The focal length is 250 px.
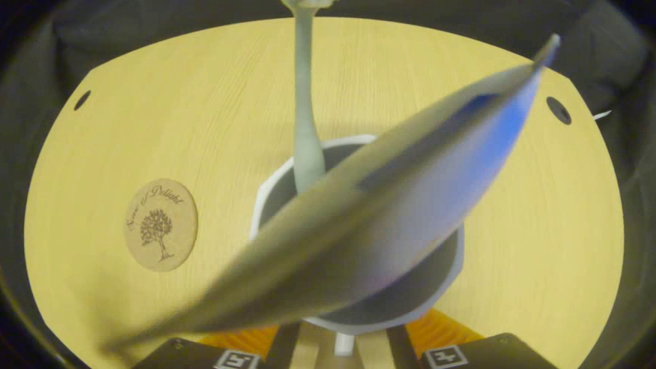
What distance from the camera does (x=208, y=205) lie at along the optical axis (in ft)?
0.58

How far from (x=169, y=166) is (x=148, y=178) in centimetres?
3.0

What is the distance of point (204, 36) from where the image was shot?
0.28 meters

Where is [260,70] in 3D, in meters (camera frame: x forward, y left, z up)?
(0.227, 0.074, 0.139)

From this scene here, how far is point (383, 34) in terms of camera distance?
0.820ft

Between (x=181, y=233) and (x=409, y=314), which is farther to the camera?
(x=181, y=233)

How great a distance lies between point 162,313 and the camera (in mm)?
143

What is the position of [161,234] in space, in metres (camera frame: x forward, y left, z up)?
(0.165, 0.142, -0.046)

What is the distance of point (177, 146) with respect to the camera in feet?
0.65

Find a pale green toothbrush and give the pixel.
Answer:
(305, 103)

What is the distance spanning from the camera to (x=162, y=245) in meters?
0.16

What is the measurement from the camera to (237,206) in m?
0.17

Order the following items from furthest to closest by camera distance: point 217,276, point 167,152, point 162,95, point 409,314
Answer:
point 162,95 → point 167,152 → point 217,276 → point 409,314

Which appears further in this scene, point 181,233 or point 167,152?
point 167,152

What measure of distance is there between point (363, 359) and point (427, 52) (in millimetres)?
358

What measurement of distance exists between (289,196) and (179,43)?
1.333 feet

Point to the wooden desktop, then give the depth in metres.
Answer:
[196,103], 0.216 metres

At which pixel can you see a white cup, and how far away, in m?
[269,191], 0.078 m

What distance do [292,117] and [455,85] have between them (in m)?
0.18

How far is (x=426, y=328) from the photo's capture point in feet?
0.28

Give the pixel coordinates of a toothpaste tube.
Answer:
[383,216]

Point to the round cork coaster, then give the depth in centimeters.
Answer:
(160, 224), 16.8 centimeters
